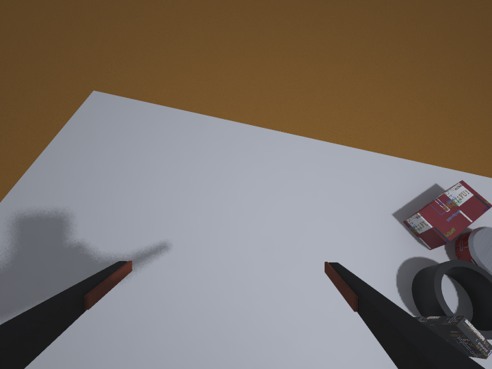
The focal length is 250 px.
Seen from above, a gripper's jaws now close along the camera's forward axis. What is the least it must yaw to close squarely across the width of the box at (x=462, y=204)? approximately 32 deg
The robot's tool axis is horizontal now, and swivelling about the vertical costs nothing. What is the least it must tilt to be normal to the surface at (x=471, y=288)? approximately 0 deg
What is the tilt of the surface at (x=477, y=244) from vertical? approximately 90 deg
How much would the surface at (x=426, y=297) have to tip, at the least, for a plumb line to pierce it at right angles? approximately 90 deg
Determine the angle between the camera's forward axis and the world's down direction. approximately 29 deg
